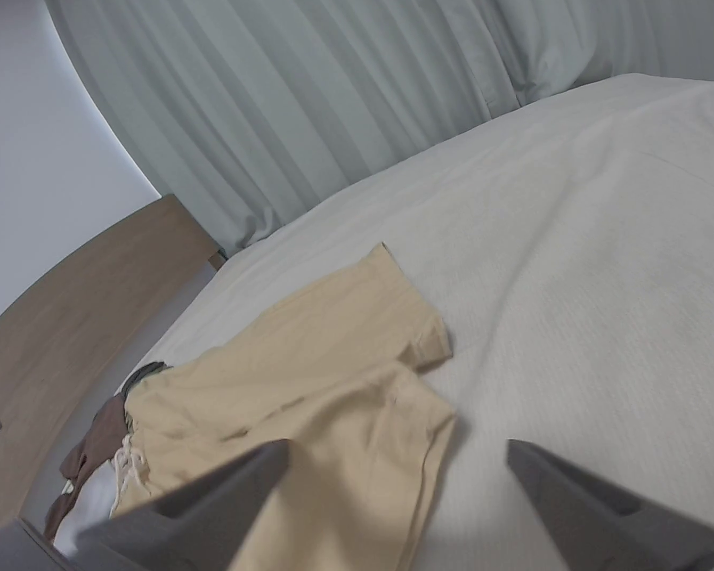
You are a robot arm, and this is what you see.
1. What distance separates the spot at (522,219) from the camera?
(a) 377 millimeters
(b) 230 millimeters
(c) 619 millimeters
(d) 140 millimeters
(b) 230 millimeters
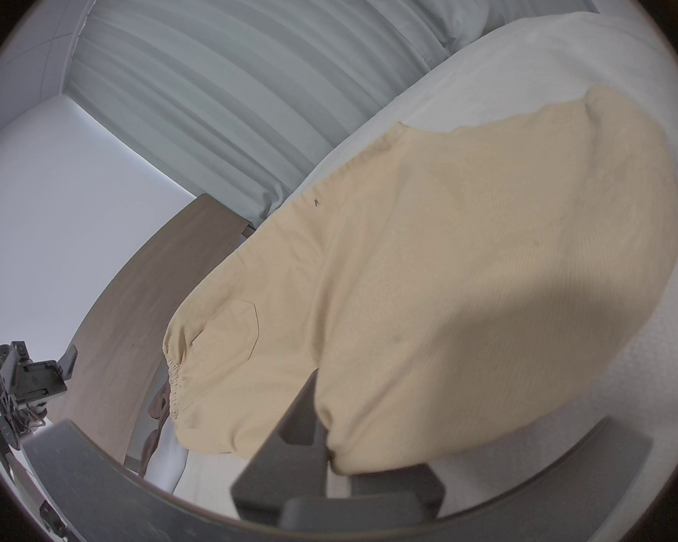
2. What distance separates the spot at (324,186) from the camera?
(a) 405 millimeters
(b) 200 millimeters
(b) 200 millimeters
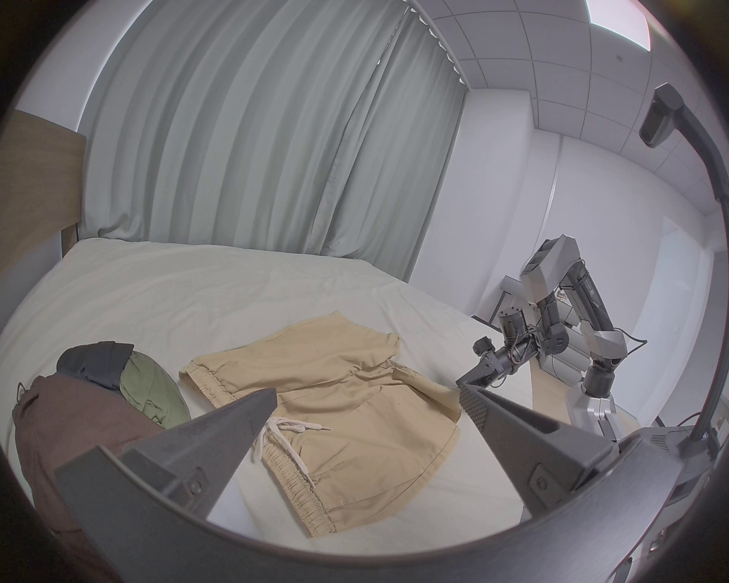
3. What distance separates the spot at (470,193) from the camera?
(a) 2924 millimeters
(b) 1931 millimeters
(b) 1931 millimeters
